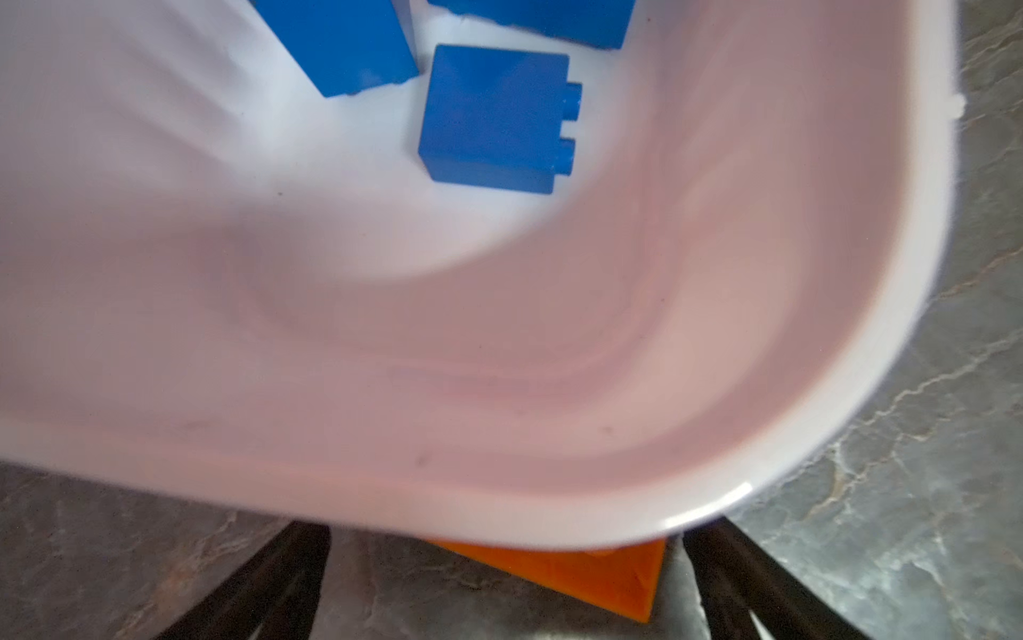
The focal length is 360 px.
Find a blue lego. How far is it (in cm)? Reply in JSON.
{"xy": [502, 96], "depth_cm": 9.9}
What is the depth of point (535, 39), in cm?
11.7
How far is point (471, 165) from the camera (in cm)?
10.2
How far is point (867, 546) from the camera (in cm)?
9.8
